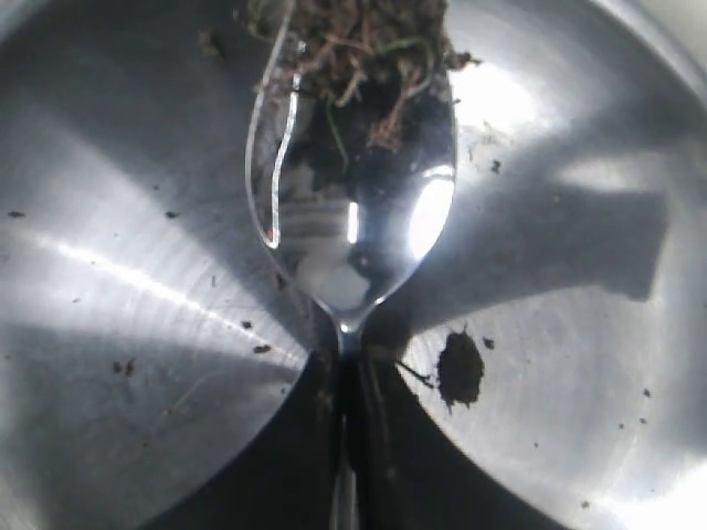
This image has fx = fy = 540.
If this photo were printed on thin paper and viewed from the front, which side would the dark crumb at [460, 364] be on, right or left?
right
If this photo were mirrored by mistake, on which side of the spoon at [349, 214] would the dark crumb at [460, 364] appear, left or right?
left
